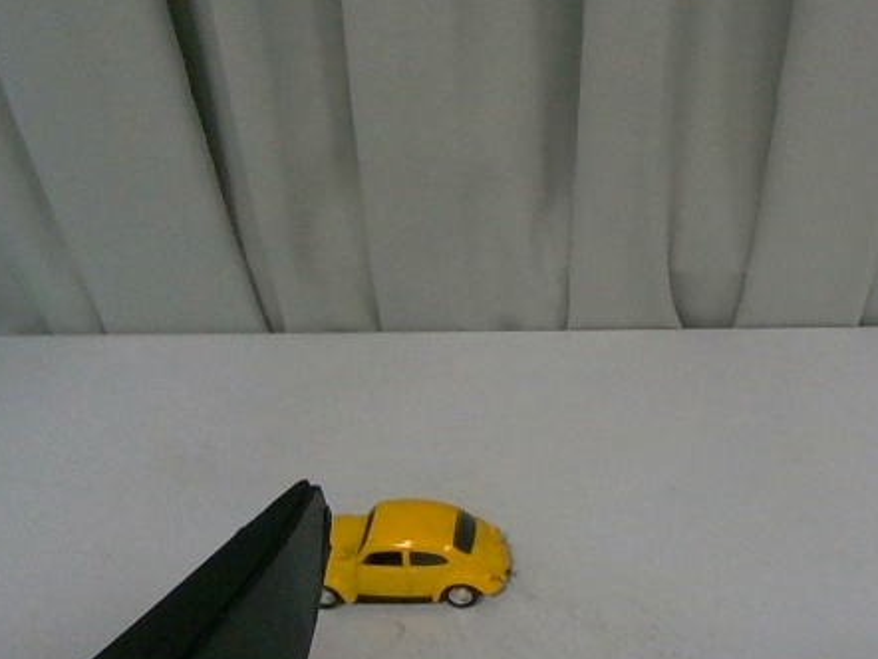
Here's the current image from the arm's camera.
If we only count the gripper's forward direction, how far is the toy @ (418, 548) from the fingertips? about 0.175 m
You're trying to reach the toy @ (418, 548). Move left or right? left
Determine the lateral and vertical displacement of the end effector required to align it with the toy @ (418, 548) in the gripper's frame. left 0.067 m, down 0.198 m
